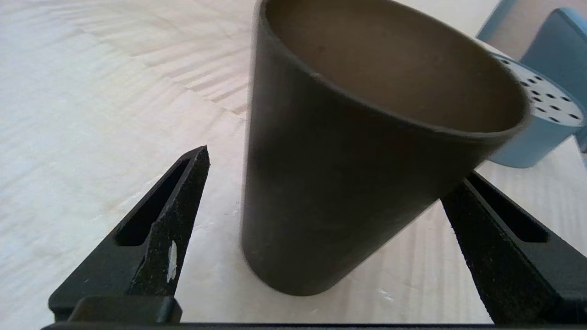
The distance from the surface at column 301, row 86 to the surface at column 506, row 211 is seventy-five millimetres.
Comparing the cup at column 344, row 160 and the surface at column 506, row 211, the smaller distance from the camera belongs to the cup at column 344, row 160.
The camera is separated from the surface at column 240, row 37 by three hundred eight millimetres.
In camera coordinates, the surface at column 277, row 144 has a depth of eighty millimetres.
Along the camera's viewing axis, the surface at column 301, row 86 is sixty-three millimetres out.
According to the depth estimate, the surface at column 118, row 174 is one hundred sixty-five millimetres from the camera.
